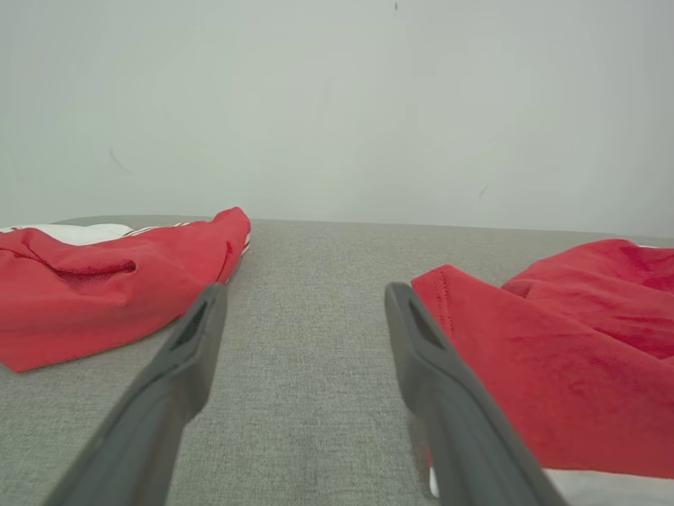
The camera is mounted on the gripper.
If you stretched a string from the surface at (420, 346) straight to the surface at (564, 365), how long would it be? Reply in plain English. -> 15.3 cm or so.
Give the depth of the surface at (565, 477) relative to the camera. Reply in plain English. -> About 17.4 cm.
camera to the surface at (618, 353) distance pls
Reply in plain English. -> About 20.2 cm from the camera.
Estimate the distance from the camera to the surface at (50, 396). Reply in plain English. -> 20.3 cm.
Out of the surface at (374, 476) and the surface at (156, 442), which one is the farther away? Reply in plain English. -> The surface at (374, 476) sits farther back.
Does the surface at (420, 346) sit beyond the 3.3 cm mark from the camera? -> Yes
what is distance of the surface at (564, 365) to the camera
Reply in plain English. -> About 19.9 cm.
Tell me the distance between the surface at (374, 476) and the surface at (50, 396). Reply in plain English. -> That's roughly 17.7 cm.
